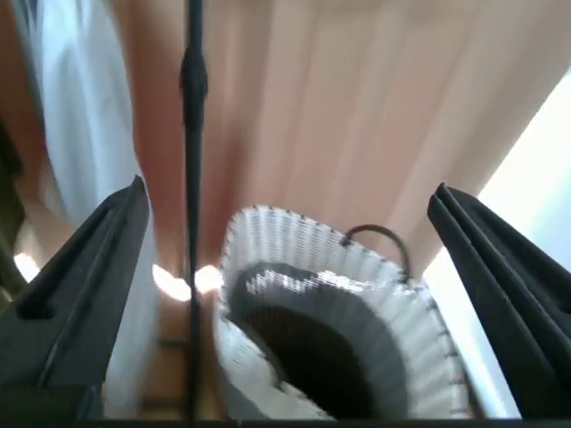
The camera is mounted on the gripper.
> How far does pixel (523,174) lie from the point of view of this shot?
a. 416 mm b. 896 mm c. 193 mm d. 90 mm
b.
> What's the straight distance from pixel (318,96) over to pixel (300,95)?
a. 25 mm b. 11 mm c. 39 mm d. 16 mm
c.
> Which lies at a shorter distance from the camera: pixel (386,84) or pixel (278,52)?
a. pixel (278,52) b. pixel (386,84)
a.
